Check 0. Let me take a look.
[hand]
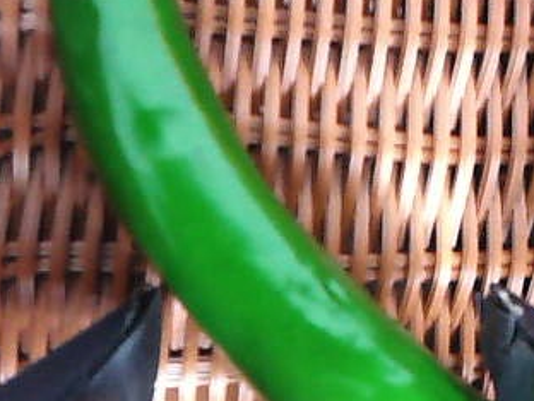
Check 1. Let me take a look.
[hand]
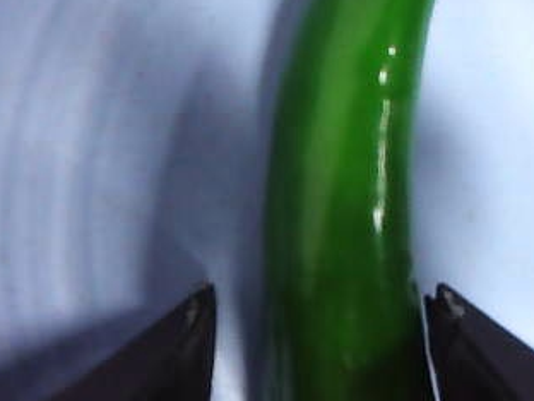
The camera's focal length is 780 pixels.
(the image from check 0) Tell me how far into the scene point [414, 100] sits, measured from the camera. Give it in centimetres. 15
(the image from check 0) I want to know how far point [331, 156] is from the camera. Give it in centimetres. 15
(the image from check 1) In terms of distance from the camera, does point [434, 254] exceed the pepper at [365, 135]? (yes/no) Yes.
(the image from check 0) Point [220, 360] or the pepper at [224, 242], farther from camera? point [220, 360]
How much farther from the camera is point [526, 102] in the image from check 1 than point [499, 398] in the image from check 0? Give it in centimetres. 4
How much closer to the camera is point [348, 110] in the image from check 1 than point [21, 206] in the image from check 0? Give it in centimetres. 2
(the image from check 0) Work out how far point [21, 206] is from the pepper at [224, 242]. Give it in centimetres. 4
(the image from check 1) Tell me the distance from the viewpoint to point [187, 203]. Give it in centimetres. 14
